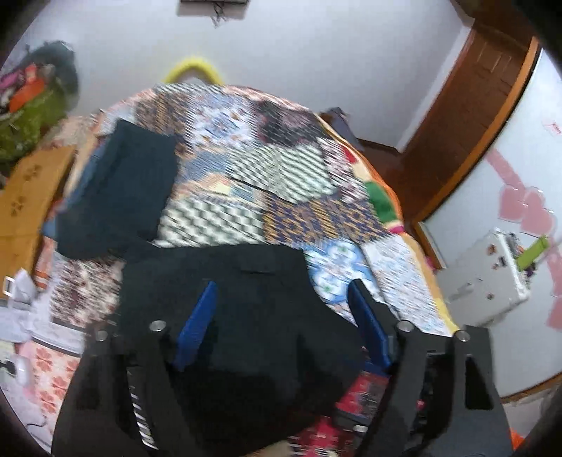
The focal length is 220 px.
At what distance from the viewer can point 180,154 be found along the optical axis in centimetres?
49.8

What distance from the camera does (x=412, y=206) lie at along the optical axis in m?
1.578

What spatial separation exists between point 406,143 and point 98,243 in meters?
2.582

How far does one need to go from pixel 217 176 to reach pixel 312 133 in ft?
1.186

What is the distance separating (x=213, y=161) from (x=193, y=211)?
0.485 feet

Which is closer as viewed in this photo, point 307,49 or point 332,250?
point 332,250

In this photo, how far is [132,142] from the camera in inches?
14.80

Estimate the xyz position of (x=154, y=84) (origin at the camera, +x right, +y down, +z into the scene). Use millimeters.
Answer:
(-822, -919, 985)

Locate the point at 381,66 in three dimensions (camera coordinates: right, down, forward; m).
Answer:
(0.811, -1.305, 1.257)

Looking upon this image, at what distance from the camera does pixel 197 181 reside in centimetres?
36.7

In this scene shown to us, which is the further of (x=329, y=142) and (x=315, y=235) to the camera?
(x=329, y=142)

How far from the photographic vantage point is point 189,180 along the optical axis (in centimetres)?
37.5

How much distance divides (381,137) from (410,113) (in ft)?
1.442

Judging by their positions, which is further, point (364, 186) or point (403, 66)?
point (403, 66)

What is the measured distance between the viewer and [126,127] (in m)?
0.358

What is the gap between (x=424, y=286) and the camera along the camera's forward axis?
0.342 metres

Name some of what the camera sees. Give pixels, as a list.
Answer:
- white box (492,277)
- yellow-brown board (25,207)

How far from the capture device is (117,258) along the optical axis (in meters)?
0.288
